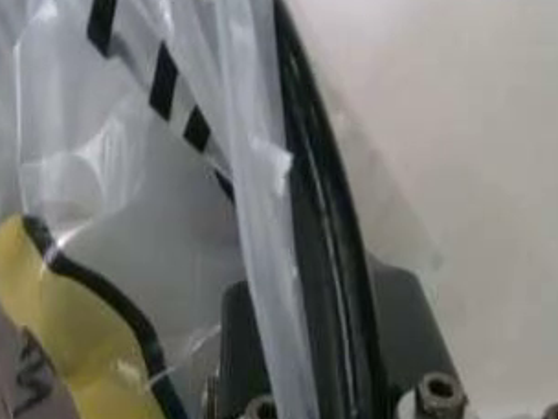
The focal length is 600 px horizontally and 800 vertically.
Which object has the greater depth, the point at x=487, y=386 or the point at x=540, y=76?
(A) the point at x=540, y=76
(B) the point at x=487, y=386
B
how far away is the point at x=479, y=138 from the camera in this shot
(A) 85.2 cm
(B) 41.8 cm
B
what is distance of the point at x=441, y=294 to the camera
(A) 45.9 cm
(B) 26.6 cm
A
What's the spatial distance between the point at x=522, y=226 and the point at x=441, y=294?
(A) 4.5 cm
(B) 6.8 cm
B
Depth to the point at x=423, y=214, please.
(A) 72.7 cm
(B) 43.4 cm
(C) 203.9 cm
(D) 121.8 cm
B
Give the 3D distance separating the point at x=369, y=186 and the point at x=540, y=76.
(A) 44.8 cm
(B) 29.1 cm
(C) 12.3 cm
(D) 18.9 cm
C
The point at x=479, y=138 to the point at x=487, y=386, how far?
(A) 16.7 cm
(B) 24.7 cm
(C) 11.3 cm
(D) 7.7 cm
A
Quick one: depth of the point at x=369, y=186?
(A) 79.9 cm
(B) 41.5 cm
B
